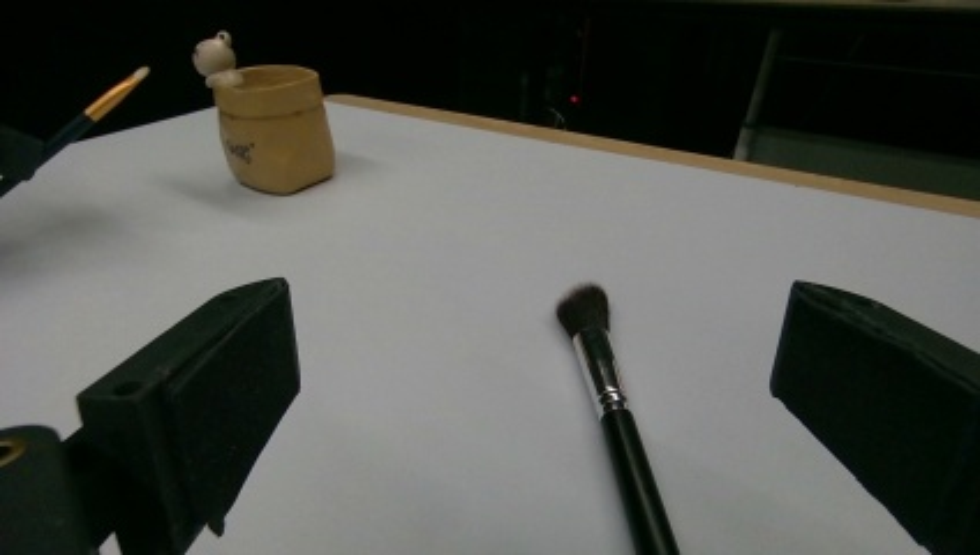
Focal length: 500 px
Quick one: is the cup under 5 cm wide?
No

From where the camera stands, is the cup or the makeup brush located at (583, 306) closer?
The makeup brush

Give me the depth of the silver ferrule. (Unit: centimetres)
About 20.2 cm

